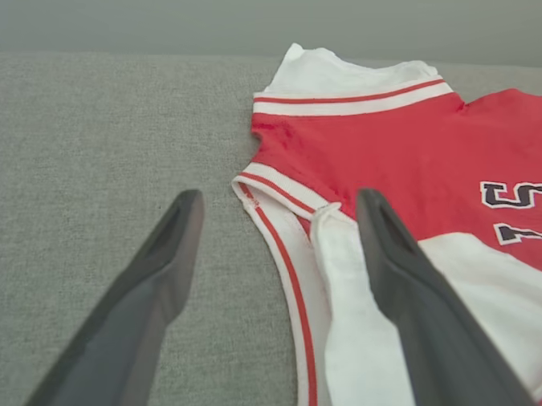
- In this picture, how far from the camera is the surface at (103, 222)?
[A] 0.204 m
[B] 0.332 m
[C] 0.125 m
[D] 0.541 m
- [A]
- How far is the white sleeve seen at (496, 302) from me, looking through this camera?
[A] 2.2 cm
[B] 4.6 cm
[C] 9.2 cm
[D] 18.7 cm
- [D]
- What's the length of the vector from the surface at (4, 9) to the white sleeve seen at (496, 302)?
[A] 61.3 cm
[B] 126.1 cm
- [A]
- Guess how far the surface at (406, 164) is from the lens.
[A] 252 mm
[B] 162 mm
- [A]
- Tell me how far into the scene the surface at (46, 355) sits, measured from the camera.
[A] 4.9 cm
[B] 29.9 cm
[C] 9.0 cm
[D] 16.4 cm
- [D]
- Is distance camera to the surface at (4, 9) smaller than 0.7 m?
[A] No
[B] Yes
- [B]
